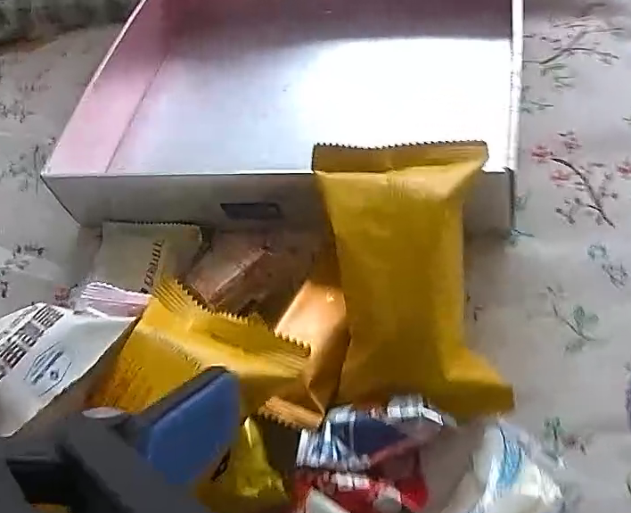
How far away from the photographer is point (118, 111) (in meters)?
0.38

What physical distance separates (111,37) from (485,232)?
32.8cm

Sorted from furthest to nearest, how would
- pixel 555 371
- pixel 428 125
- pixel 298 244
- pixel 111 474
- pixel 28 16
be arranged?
pixel 28 16, pixel 428 125, pixel 298 244, pixel 555 371, pixel 111 474

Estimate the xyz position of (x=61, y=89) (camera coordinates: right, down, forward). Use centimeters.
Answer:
(-18.4, -11.4, 43.9)

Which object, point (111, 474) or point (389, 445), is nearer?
point (111, 474)

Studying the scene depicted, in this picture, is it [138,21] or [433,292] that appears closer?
[433,292]

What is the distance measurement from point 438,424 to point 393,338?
0.03 metres

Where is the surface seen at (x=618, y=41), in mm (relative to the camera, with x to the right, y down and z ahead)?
(166, -120, 328)

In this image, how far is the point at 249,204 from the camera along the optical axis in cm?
29.1

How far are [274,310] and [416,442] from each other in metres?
0.09

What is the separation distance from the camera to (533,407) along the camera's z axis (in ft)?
0.78

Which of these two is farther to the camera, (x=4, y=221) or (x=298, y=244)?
(x=4, y=221)

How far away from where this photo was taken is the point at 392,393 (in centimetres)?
22.3

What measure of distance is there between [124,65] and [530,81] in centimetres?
24.0

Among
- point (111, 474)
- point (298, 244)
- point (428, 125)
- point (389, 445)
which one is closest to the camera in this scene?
point (111, 474)

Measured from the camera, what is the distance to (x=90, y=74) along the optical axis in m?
0.44

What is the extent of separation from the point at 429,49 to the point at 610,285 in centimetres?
17.4

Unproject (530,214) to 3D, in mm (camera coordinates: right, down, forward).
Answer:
(96, -18, 285)

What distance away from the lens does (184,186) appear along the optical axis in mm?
291

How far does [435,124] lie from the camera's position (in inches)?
12.83

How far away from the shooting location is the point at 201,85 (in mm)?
395

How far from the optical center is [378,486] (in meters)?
0.20
